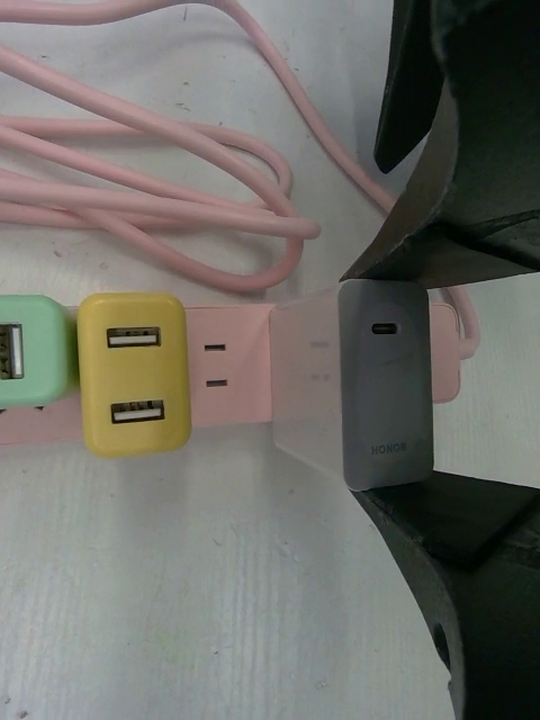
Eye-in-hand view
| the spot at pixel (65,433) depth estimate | 14.9 cm |
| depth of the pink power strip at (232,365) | 15.8 cm |
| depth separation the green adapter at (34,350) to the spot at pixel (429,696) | 6.0 cm |
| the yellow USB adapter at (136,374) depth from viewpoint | 12.2 cm |
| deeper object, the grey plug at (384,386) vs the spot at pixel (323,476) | The spot at pixel (323,476) |
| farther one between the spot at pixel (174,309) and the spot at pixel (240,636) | The spot at pixel (240,636) |
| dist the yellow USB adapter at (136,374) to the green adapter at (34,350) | 2.8 cm |
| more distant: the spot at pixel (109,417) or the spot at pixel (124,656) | The spot at pixel (124,656) |
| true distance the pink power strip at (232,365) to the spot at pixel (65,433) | 6.1 cm |
